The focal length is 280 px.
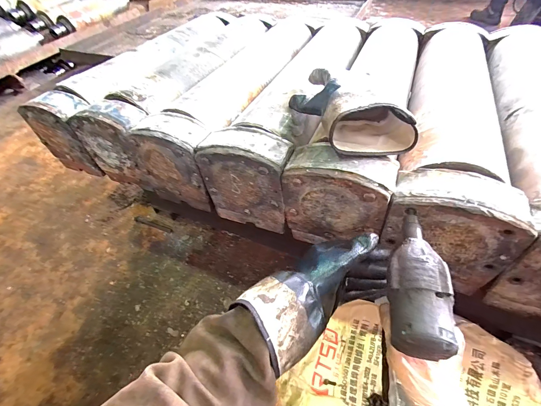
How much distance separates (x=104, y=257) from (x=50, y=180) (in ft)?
2.04

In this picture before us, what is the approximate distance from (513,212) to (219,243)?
862 millimetres

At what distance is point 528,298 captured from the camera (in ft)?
1.26

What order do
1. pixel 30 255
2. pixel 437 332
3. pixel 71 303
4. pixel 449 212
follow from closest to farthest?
1. pixel 437 332
2. pixel 449 212
3. pixel 71 303
4. pixel 30 255

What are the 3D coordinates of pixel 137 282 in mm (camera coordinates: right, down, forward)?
(-449, 269, 939)

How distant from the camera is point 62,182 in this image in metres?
1.31

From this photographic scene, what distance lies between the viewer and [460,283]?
43.0cm

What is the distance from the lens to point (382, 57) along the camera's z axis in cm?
73.9

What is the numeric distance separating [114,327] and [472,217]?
3.113 feet

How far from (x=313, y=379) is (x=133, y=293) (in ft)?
2.00

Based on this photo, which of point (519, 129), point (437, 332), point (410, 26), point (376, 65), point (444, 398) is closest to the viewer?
point (437, 332)

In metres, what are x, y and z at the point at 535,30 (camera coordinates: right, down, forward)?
(0.671, -0.436, 0.704)

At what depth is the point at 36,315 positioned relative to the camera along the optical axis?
87.3 centimetres

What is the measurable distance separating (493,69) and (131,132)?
81.2 centimetres

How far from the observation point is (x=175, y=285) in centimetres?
93.8

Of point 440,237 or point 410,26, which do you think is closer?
point 440,237

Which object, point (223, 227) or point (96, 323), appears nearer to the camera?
point (96, 323)

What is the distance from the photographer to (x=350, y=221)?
1.407ft

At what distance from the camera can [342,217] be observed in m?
0.43

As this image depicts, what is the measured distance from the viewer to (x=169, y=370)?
29.2 centimetres

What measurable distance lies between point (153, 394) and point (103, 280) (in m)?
0.81

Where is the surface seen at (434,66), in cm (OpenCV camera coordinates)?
(37.9, -31.5, 64.1)

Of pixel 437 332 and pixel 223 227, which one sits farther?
pixel 223 227
